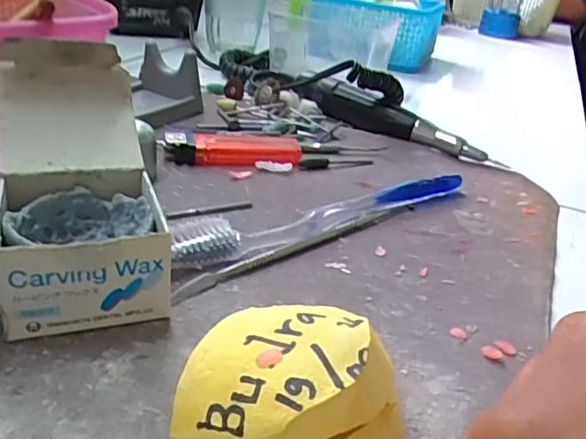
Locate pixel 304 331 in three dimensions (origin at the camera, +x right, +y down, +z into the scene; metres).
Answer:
(0.003, 0.031, 0.160)

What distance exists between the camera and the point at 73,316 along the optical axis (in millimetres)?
194

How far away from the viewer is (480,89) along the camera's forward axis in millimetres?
879

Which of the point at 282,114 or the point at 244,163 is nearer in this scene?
the point at 244,163

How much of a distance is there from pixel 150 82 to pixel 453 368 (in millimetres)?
310

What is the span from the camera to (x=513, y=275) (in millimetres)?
266

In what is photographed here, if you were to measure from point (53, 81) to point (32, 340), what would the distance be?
0.364 ft

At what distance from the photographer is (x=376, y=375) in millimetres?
150

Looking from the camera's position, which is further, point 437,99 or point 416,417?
point 437,99

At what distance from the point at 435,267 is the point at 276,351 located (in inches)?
5.20

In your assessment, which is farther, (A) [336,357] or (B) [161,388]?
(B) [161,388]

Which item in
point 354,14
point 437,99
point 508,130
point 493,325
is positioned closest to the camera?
point 493,325

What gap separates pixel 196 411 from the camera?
0.483 feet

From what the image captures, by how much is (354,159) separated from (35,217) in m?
0.206

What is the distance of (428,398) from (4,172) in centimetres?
17.1

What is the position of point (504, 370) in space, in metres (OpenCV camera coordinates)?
(0.075, 0.054, 0.207)

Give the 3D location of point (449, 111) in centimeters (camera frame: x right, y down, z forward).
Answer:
(24.9, -17.3, 93.0)

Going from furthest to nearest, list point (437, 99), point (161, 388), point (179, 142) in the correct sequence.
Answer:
point (437, 99) → point (179, 142) → point (161, 388)

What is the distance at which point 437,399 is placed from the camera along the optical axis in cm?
19.0

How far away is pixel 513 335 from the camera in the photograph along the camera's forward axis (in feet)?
0.738

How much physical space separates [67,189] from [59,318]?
0.057m

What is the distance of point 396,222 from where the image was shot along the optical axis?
0.299 meters

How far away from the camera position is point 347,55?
502mm
